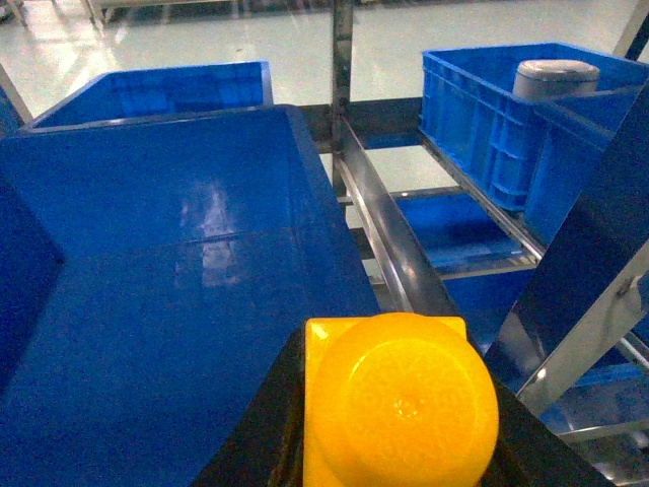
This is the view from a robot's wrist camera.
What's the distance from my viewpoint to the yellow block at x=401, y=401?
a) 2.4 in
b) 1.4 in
a)
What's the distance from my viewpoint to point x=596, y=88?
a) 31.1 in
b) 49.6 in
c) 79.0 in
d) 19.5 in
a)
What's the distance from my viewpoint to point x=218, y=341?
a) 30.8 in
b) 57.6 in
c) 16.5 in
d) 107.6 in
c)
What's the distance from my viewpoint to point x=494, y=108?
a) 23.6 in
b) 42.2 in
a)
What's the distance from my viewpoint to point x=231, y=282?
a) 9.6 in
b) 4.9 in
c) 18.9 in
c)
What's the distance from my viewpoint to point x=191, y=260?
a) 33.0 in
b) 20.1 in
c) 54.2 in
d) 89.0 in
b)
